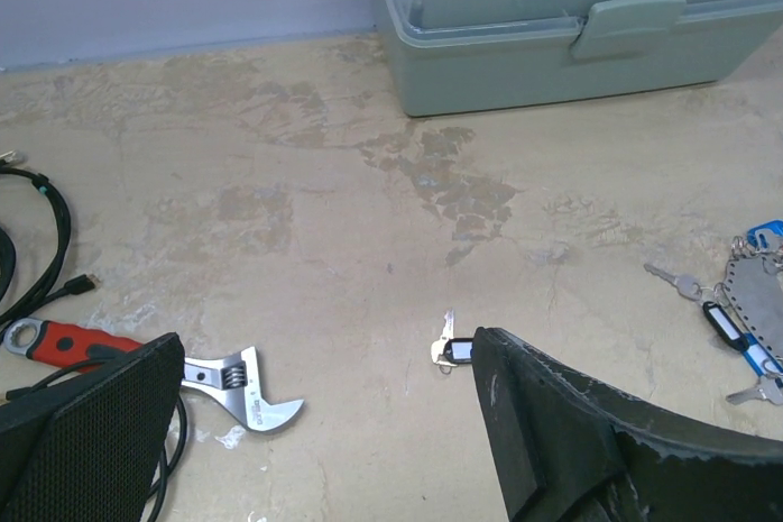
Q: Which way do you tap the silver key located at (688, 286), right or left in this view, to open the gap between it and the red-handled wrench located at (57, 345)?
A: Right.
Q: Splitting the picture with one vertical line so the red-handled wrench located at (57, 345) and the silver key located at (688, 286) land on different sides, which side gets the red-handled wrench located at (57, 345): right or left?
A: Left.
